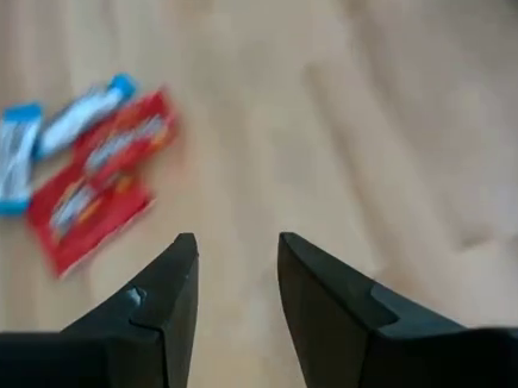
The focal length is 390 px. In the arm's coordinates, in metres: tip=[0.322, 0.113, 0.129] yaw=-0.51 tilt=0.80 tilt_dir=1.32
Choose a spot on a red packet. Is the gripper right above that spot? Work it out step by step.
Red packet: pixel (120, 202)
Where the gripper would land: (286, 308)
Offset right in the picture ≈ -0.106 m
Offset up in the picture ≈ 0.070 m
Picture right, in the arm's axes = (cos(yaw), sin(yaw)) = (cos(-0.51), sin(-0.51)) = (0.873, -0.488)
Picture up, in the arm's axes = (-sin(yaw), cos(yaw)) = (0.488, 0.873)
Move = offset right · picture right + offset up · picture up = -0.106 · (0.873, -0.488) + 0.070 · (0.488, 0.873) = (-0.058, 0.113) m
Goal = tip + move = (0.322, 0.113) + (-0.058, 0.113) = (0.264, 0.226) m
Length of the move = √((-0.058)² + 0.113²) = 0.127 m
Lined up (within 0.02 m)? 0.127 ≥ 0.02, so no
